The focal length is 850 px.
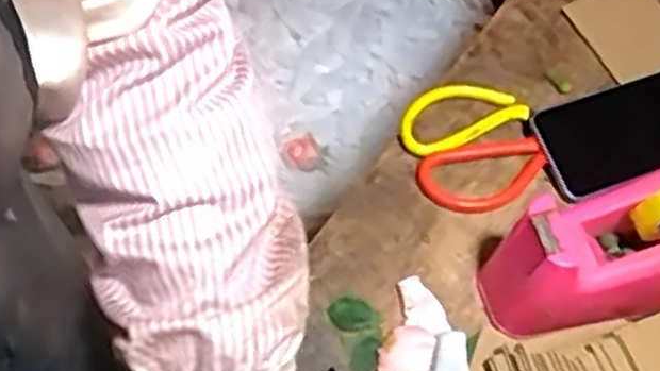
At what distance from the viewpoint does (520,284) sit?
551 mm

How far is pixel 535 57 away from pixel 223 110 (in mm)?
365

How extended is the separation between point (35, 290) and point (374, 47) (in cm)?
80.1

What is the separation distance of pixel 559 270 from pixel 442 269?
4.65 inches

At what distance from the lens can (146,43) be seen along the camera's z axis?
38.5cm

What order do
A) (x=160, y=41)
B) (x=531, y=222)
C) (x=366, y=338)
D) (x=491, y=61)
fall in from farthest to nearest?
(x=491, y=61)
(x=366, y=338)
(x=531, y=222)
(x=160, y=41)

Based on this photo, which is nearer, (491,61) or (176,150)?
(176,150)

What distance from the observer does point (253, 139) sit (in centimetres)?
41.7

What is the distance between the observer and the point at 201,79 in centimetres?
40.2

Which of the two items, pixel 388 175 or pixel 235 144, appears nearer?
pixel 235 144

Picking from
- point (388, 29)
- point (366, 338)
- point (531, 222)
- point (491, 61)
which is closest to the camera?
point (531, 222)

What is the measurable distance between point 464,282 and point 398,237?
0.187 ft

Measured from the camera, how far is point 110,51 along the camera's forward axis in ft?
1.276

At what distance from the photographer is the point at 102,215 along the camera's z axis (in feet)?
1.344

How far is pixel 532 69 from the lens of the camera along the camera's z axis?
68.6 cm

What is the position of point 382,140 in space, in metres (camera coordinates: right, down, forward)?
(0.072, -0.061, 1.150)

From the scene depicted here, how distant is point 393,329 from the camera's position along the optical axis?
583mm

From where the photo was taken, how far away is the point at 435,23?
1209 mm

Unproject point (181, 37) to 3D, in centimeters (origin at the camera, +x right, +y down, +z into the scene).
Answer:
(-6.9, -6.9, 39.2)

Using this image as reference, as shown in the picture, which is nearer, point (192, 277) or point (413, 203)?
point (192, 277)

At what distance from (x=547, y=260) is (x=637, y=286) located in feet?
0.266

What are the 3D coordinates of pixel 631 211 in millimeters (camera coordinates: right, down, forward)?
(198, 16, 558)

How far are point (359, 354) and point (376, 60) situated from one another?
0.651 m
